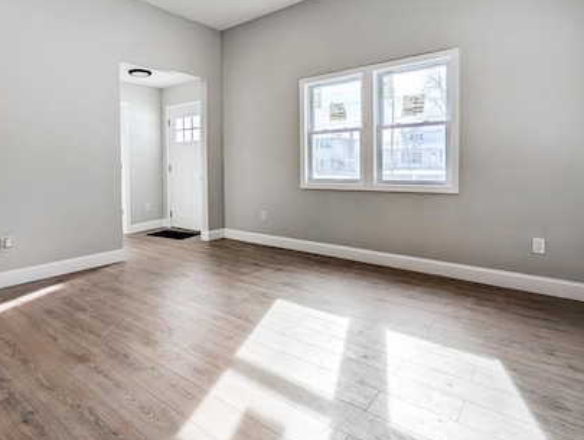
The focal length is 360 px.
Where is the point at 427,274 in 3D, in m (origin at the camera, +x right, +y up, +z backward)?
(1.29, -0.50, -3.98)

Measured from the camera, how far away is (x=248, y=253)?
15.4 feet

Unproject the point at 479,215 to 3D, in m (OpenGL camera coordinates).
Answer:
(1.68, 0.09, -3.68)

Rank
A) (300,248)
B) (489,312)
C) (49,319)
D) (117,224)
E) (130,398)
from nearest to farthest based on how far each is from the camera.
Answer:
(130,398) < (49,319) < (489,312) < (117,224) < (300,248)

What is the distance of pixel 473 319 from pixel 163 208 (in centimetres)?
537

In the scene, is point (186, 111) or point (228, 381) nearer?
point (228, 381)

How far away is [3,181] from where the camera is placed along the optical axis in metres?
2.99

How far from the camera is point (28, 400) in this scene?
1.72 metres

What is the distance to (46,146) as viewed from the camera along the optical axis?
3259 mm

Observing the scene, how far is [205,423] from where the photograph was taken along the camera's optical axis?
1.68 m

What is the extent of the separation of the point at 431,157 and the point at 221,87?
316cm

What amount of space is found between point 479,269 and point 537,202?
30.0 inches

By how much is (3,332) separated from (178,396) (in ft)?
4.86

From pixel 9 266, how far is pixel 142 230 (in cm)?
312

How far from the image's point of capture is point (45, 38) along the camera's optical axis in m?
3.08

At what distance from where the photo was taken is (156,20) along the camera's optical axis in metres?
4.11

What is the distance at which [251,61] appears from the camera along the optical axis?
16.1 feet

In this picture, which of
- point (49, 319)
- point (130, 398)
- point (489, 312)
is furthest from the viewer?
point (489, 312)

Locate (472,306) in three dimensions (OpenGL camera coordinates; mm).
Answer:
(1351, -630, -3192)

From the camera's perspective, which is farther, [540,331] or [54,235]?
[54,235]

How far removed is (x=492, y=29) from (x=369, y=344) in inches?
116

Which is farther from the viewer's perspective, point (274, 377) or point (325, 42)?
point (325, 42)

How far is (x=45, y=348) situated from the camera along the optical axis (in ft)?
7.17
